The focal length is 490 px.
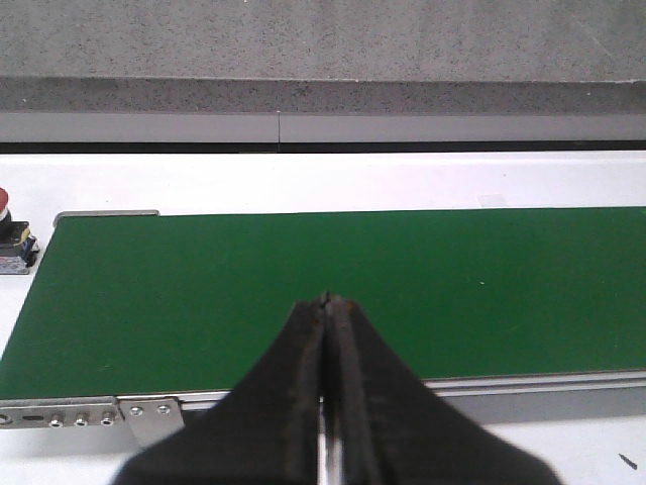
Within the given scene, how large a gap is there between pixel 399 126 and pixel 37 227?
38.2 centimetres

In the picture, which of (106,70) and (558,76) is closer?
(106,70)

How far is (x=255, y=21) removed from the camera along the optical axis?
58.2 centimetres

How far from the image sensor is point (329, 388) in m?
0.104

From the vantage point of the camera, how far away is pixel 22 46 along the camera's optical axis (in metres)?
0.511

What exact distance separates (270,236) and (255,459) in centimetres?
32.7

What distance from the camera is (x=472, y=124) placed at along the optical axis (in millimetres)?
564

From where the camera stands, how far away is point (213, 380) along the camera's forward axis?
11.75 inches

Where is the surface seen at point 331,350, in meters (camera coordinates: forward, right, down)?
(0.104, 0.002, 0.027)

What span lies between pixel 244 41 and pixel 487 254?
34.7 cm

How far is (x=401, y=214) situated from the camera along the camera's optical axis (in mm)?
407

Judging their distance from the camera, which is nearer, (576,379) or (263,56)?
(576,379)

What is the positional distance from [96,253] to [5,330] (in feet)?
0.358

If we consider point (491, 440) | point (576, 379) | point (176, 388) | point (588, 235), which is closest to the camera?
point (491, 440)

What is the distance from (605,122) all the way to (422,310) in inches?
15.29

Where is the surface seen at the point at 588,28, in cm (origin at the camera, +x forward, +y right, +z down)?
(61.2, 32.5, -23.4)

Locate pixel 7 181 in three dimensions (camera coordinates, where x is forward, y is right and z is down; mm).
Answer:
(510, -323, -40)

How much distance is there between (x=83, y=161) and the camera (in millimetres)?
539

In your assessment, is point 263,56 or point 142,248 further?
point 263,56

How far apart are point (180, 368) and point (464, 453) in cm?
27.1

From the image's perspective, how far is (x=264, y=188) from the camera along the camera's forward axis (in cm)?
52.1

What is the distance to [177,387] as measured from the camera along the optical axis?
29.4 cm

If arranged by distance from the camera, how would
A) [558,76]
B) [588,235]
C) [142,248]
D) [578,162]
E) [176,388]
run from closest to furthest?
[176,388], [142,248], [588,235], [558,76], [578,162]
